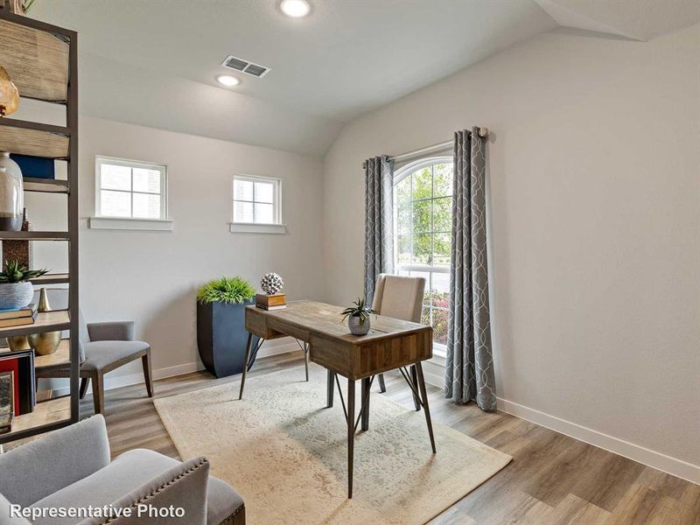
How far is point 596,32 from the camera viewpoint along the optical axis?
2268 millimetres

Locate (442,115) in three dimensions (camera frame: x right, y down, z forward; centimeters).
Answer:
(81, -130, 319)

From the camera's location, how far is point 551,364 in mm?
2531

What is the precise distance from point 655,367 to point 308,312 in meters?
2.14

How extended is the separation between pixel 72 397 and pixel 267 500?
1017mm

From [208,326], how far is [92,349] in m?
0.97

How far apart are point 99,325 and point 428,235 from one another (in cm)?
302

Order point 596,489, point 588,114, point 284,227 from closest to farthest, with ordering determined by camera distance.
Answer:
point 596,489, point 588,114, point 284,227

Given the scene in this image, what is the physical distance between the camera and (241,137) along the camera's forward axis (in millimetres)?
3973

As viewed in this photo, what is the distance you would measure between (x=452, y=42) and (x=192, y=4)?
1744mm

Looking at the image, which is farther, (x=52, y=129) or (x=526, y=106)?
(x=526, y=106)

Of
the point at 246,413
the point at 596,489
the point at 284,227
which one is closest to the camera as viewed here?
the point at 596,489

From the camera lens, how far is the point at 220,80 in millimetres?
3244

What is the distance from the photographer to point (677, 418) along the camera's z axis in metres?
2.02

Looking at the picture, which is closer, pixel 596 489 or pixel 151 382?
pixel 596 489

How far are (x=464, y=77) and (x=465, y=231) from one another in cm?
130

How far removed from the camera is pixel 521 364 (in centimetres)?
269

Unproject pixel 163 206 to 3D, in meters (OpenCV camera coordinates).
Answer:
(-1.87, -0.56, 3.63)

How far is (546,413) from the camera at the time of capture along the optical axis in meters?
2.55

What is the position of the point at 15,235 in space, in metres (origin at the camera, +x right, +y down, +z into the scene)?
(-1.17, -0.09, 1.26)

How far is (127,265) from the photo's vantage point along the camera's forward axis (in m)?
3.40

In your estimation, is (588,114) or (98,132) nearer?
(588,114)

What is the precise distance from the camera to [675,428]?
2.02 metres
